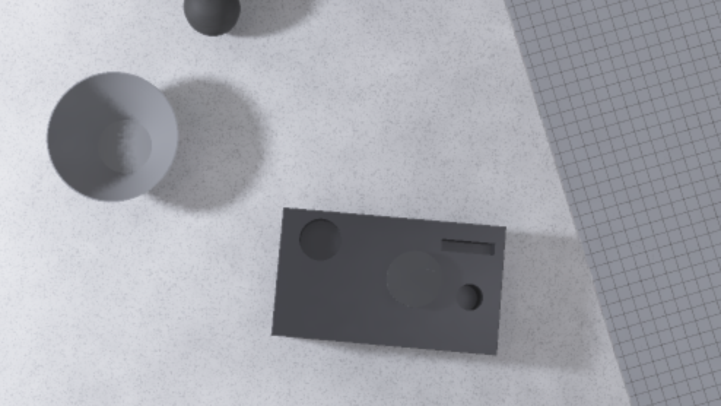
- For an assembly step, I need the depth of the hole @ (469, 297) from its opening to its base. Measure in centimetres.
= 2.8
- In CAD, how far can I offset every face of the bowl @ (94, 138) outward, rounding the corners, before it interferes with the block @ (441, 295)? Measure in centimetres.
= 8.6
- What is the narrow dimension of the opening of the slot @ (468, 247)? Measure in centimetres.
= 0.9
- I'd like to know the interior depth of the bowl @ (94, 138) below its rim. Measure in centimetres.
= 3.5
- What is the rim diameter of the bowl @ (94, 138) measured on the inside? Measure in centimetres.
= 9.4
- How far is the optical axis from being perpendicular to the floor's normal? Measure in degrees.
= 82
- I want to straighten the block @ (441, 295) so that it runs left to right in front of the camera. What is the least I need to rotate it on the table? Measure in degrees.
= 5
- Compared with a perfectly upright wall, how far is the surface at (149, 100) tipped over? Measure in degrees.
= 36
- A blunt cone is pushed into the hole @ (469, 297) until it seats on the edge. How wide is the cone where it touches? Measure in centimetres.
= 1.9
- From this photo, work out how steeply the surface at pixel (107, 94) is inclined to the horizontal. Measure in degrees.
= 53
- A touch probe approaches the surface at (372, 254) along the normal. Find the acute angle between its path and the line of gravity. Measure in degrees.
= 0
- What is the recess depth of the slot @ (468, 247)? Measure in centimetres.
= 1.6
